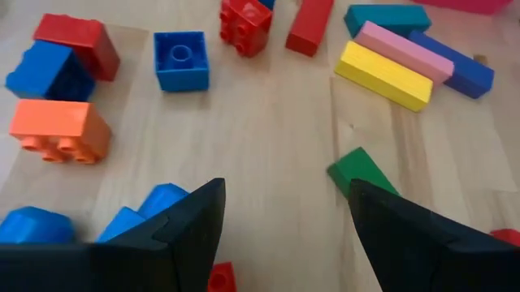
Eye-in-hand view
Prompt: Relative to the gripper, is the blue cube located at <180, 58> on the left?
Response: yep

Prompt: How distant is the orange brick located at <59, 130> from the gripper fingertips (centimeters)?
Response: Estimated at 11.1 cm.

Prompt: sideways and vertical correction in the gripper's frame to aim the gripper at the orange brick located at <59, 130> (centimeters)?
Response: Go 10.7 cm left and 2.1 cm up.

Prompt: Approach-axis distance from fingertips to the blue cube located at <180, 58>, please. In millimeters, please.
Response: About 86 mm.

